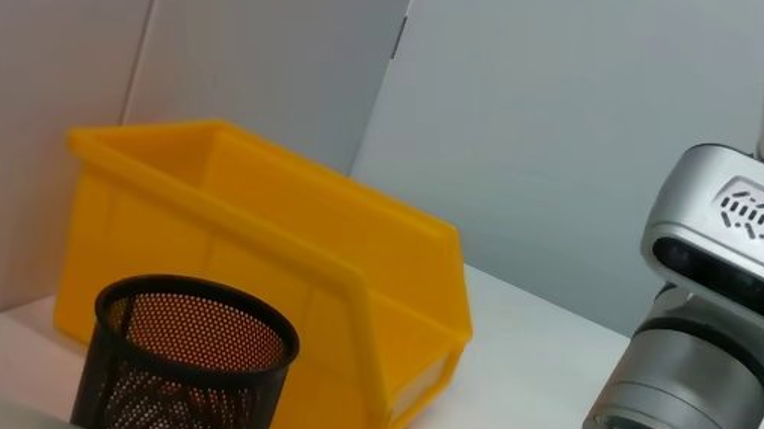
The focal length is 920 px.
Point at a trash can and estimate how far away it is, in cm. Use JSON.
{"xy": [281, 275], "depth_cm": 46.8}
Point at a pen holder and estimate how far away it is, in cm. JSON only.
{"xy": [178, 398], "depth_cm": 35.0}
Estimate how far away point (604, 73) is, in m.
0.92
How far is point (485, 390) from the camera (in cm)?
66.4
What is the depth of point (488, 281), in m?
0.89
